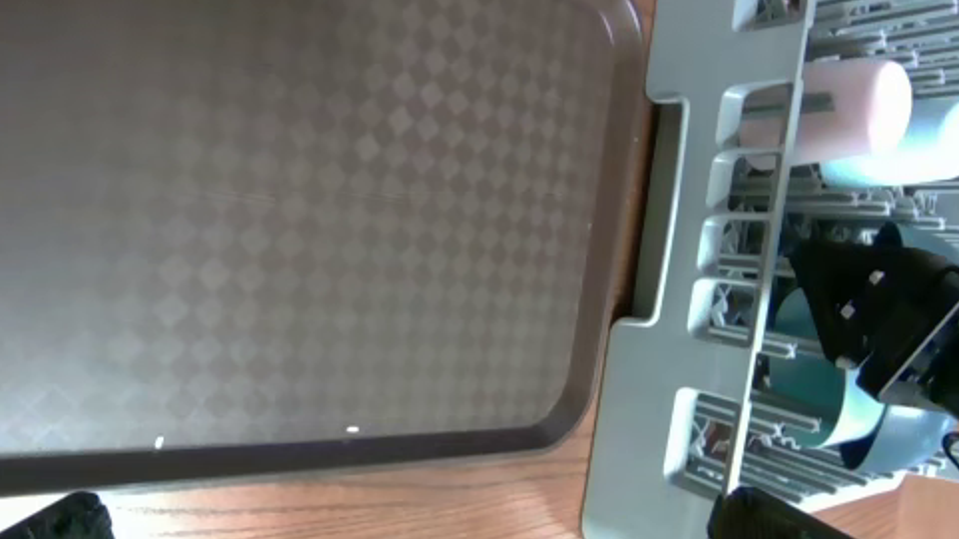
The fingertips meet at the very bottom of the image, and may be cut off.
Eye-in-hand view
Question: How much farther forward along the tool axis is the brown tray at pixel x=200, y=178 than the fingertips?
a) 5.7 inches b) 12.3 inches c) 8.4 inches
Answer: c

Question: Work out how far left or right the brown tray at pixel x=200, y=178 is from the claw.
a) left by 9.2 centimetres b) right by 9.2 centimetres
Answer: a

